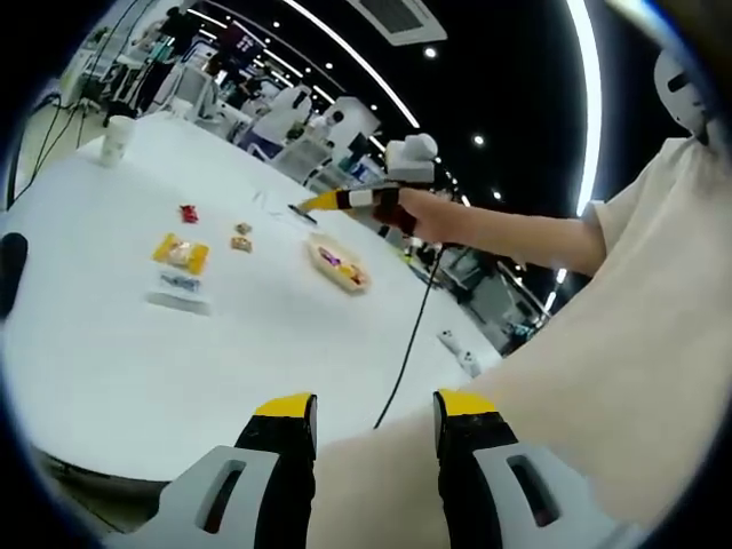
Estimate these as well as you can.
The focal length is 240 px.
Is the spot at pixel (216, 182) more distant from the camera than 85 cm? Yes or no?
no
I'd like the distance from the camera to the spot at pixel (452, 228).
That's 32.1 cm.
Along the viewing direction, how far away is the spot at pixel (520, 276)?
456.3 cm or so.
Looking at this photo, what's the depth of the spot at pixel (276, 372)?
The depth is 25.3 cm.
